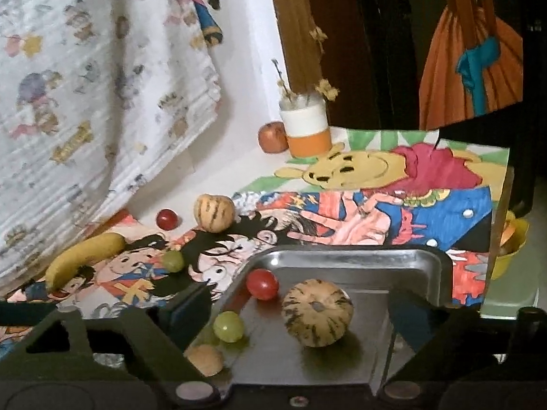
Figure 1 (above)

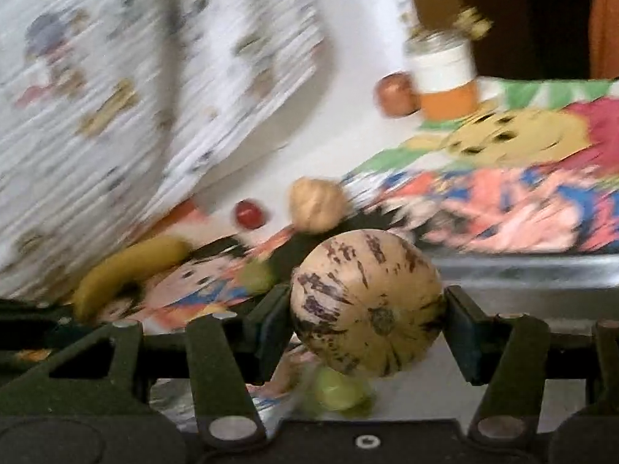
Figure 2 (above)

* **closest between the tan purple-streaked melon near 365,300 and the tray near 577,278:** the tan purple-streaked melon
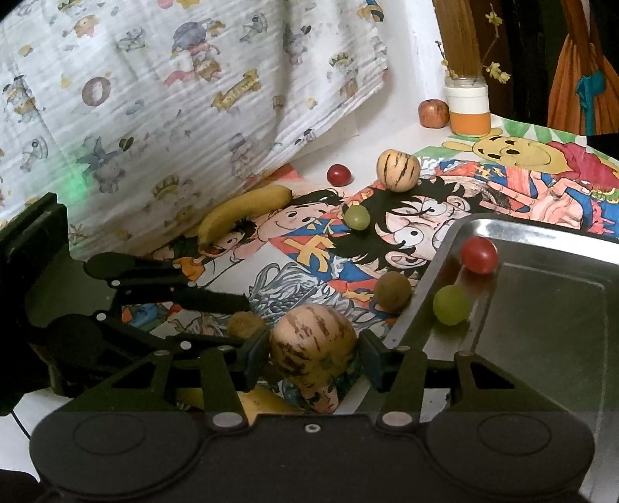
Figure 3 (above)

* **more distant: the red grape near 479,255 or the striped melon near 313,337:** the red grape
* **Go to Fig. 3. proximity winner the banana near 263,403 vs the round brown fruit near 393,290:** the banana
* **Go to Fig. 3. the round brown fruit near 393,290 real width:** 1 inch
